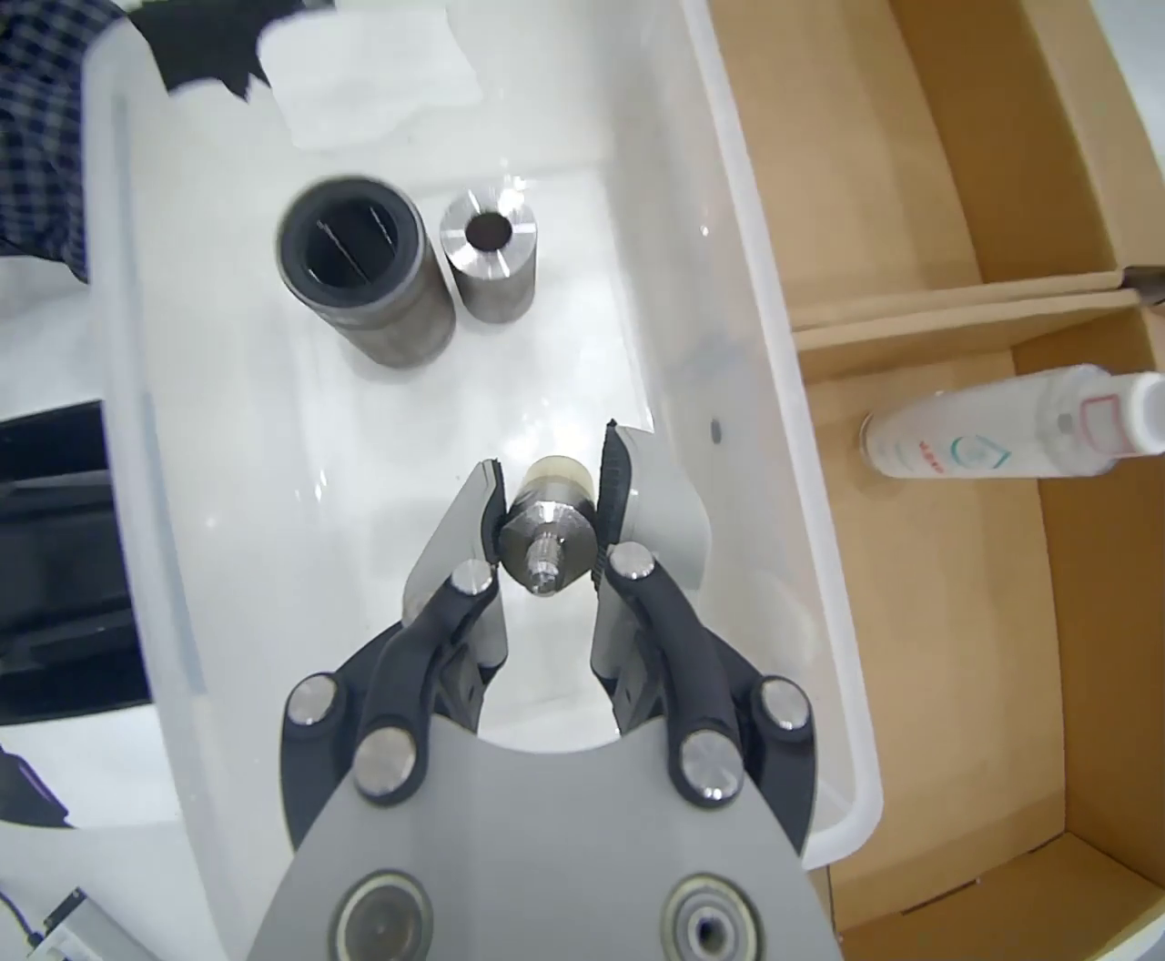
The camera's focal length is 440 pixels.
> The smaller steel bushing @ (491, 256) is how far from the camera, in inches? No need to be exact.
Maybe 7 inches.
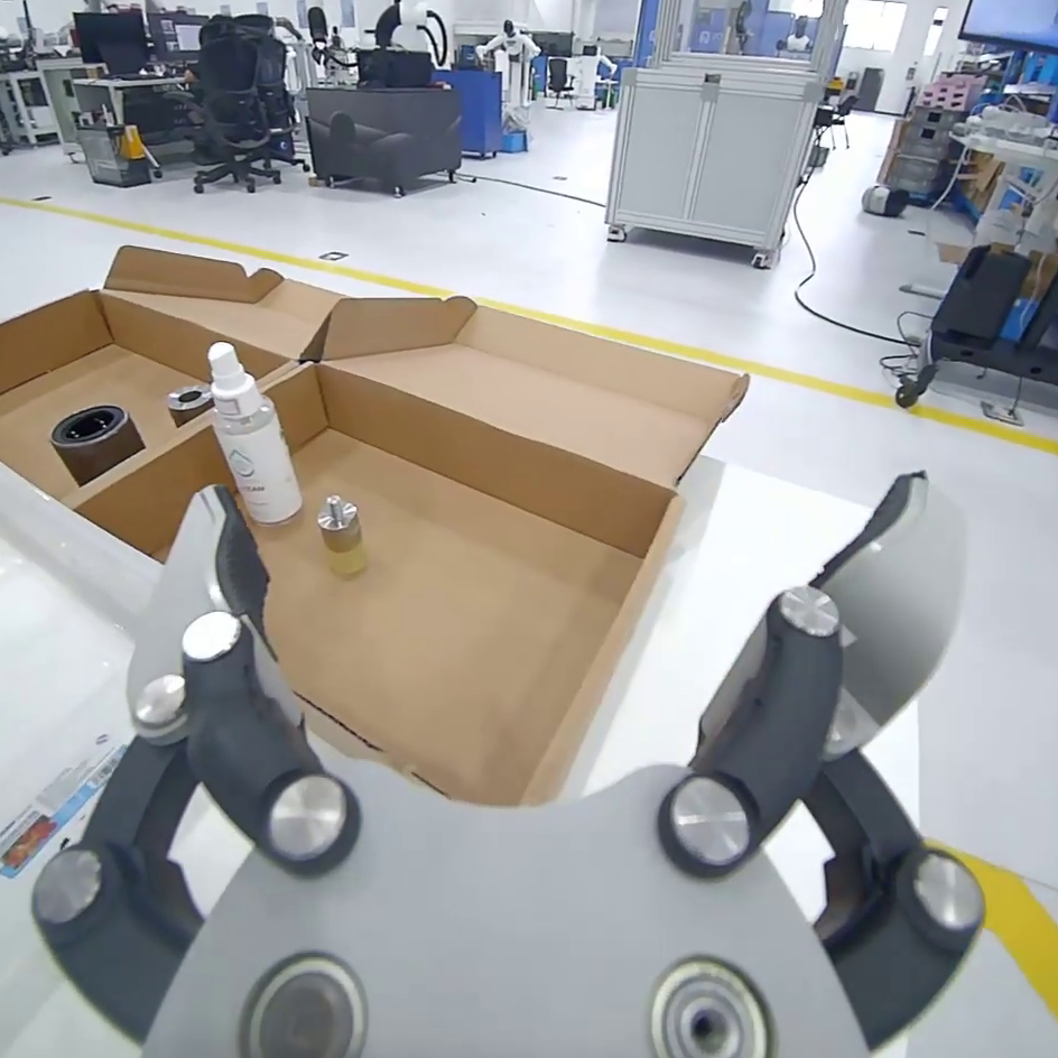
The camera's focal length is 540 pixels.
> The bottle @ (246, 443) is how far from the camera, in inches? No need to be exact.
Maybe 14 inches.
